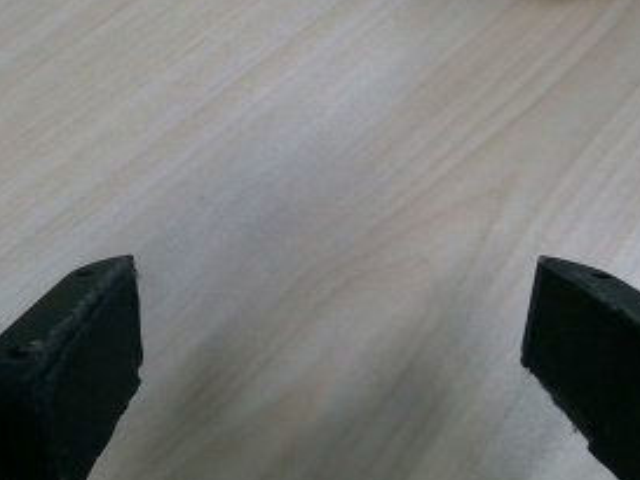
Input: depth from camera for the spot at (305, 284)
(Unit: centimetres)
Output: The picture puts the spot at (305, 284) at a depth of 12.9 cm.
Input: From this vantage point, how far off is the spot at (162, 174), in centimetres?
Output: The spot at (162, 174) sits 13.8 cm from the camera.
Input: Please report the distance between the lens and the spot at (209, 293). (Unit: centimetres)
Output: Measured from the camera, the spot at (209, 293) is 12.7 cm away.
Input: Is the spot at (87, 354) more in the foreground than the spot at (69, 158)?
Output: Yes.
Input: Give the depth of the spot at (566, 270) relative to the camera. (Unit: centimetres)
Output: From the viewpoint of this photo, the spot at (566, 270) is 9.1 cm away.
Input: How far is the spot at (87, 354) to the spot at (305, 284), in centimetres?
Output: Going straight from the spot at (87, 354) to the spot at (305, 284) covers 6.5 cm.
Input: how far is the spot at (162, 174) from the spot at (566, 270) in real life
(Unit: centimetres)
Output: In the real scene, the spot at (566, 270) and the spot at (162, 174) are separated by 10.1 cm, point to point.
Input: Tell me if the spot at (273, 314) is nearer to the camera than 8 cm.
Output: No.
